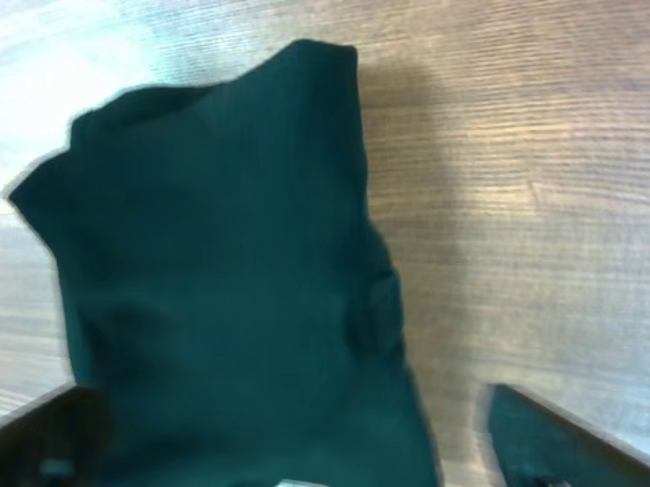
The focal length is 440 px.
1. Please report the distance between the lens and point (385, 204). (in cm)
21.3 centimetres
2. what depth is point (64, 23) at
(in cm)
26.2 centimetres
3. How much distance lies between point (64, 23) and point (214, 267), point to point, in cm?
20.6 centimetres
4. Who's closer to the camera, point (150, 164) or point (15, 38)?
Point (150, 164)
